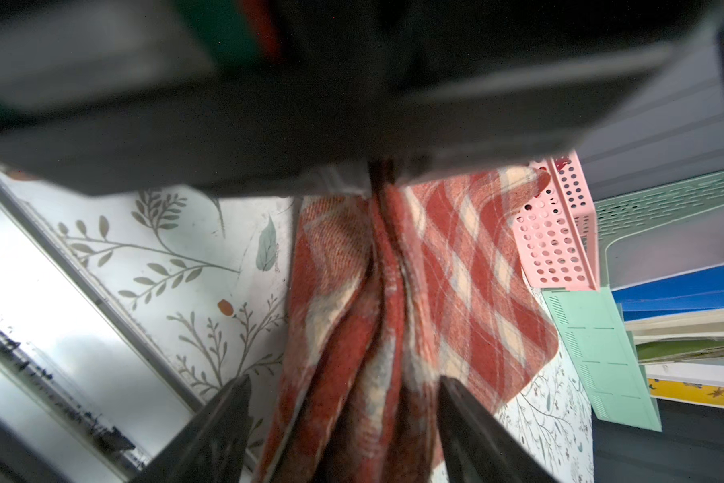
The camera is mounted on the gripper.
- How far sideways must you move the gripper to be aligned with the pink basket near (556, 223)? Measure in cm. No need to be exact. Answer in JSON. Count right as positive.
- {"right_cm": 30}
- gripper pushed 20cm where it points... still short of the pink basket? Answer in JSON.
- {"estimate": true}
